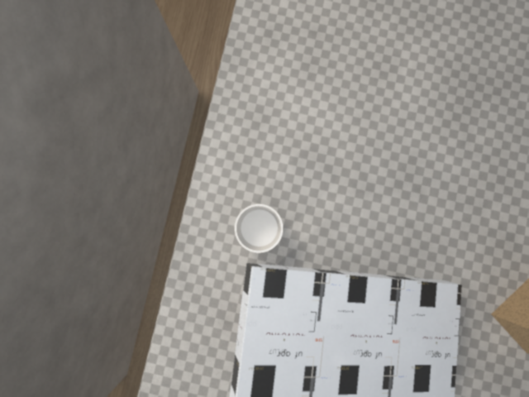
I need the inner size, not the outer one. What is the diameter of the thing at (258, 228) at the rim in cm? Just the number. 5
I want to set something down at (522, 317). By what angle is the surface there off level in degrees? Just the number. 90
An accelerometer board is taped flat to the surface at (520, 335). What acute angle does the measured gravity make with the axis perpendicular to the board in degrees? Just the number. 90
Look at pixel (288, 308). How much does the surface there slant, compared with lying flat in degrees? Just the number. 16
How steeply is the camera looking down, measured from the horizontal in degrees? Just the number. 85
